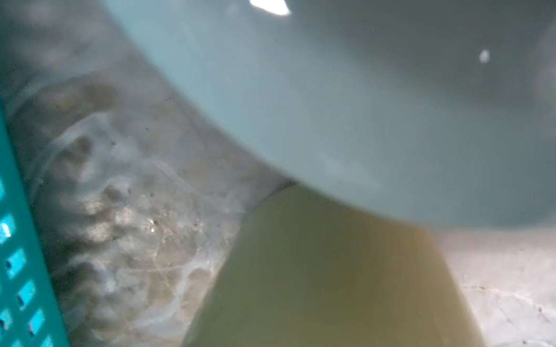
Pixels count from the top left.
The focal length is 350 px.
[INFO] depth at point (14, 42): 0.117 m
[INFO] distance point (14, 42) to point (165, 237): 0.067 m
[INFO] true distance point (64, 180) to point (42, 332): 0.051 m
[INFO] depth at point (165, 237): 0.132 m
